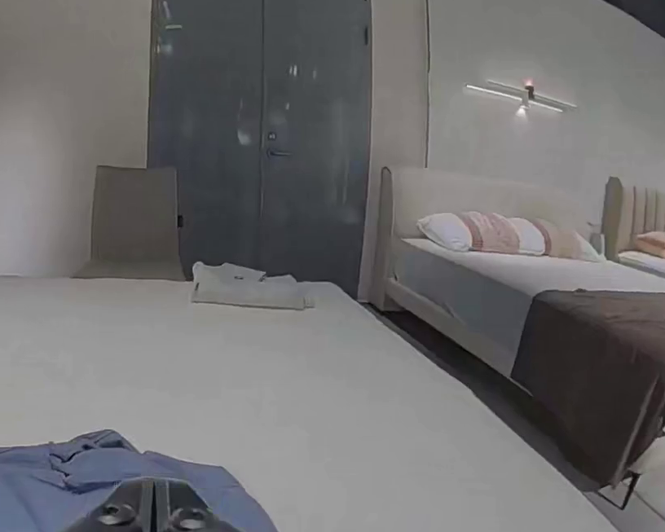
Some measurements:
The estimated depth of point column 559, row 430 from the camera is 1.63 metres.
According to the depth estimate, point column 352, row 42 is 2.96 metres from the camera.
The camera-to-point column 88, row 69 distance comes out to 2.39 metres.
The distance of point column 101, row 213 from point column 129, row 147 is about 0.95 metres.
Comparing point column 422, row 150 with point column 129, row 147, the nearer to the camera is point column 129, row 147.
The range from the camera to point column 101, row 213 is 1.81 metres.
